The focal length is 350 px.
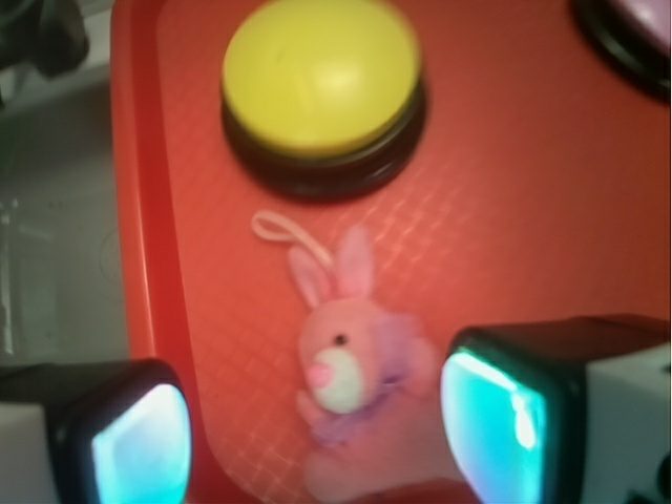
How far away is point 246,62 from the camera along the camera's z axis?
120 mm

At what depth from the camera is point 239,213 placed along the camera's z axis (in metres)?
0.147

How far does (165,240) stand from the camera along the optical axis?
14.1cm

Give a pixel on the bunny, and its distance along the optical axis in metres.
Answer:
(353,368), 0.101 metres

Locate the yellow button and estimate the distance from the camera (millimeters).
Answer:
(320, 79), 115 millimeters

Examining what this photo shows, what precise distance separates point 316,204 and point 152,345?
8.3cm

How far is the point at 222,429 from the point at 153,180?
10.5 cm

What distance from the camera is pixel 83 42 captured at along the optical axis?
0.595 feet

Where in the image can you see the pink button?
(634, 26)

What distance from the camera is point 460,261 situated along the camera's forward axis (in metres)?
0.137

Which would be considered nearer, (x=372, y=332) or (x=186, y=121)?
(x=372, y=332)

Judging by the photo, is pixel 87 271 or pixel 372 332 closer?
pixel 372 332

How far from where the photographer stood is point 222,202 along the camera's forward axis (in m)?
0.149

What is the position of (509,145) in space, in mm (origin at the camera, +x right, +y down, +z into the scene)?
(82, -48, 145)

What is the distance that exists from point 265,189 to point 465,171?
85 millimetres

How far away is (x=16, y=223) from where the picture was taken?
171mm

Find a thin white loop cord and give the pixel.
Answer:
(285,232)

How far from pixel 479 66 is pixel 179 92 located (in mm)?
142

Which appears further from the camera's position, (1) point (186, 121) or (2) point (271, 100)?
(1) point (186, 121)

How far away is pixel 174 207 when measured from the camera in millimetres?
150

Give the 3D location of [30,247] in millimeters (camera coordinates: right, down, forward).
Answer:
(-147, -5, 166)
